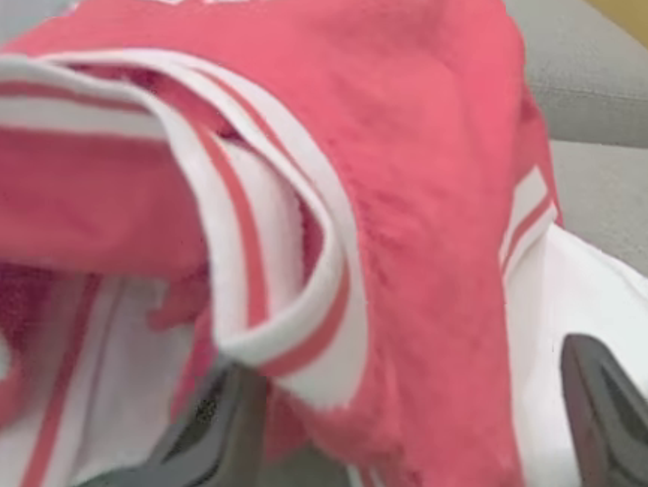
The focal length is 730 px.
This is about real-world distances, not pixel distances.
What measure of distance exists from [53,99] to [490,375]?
7.9 cm

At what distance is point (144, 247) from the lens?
0.394 ft

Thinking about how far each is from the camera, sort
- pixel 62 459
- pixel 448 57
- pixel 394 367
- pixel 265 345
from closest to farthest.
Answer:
pixel 265 345 < pixel 394 367 < pixel 62 459 < pixel 448 57

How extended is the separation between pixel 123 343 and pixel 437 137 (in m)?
0.077

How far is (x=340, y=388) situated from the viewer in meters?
0.096

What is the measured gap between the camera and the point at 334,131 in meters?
0.130

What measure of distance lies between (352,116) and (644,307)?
0.106 metres

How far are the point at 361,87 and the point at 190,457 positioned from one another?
0.291 ft

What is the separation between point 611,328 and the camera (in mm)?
184

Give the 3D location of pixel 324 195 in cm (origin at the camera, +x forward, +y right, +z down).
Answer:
(11.1, 0.0, -0.7)

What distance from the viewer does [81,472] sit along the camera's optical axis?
0.467ft

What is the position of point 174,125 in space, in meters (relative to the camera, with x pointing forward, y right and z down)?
(0.100, -0.019, -0.015)

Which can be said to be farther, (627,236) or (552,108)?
(552,108)

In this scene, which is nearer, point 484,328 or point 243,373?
point 243,373

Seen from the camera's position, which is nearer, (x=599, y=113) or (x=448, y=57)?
(x=448, y=57)

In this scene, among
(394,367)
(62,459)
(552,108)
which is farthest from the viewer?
(552,108)

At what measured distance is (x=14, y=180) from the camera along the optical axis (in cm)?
12.0

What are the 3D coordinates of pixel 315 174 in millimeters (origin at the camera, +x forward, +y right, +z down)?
(114, -1, -10)

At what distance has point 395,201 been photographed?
0.125 m

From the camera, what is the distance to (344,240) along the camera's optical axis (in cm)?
10.6

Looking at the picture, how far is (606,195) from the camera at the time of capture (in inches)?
12.46

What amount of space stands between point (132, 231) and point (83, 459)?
2.06 inches

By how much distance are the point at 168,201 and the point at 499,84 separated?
0.103m
